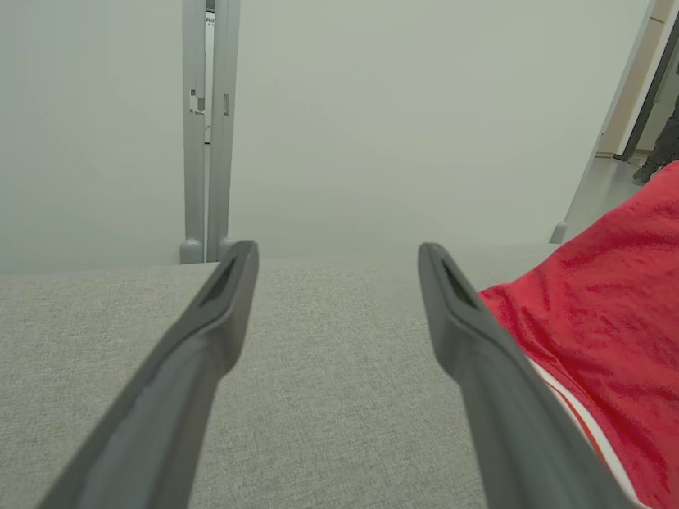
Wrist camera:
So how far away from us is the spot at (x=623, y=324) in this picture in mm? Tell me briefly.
It's 285 millimetres away.
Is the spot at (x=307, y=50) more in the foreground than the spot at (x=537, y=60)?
Yep
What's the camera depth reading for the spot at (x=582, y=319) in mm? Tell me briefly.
About 301 millimetres.
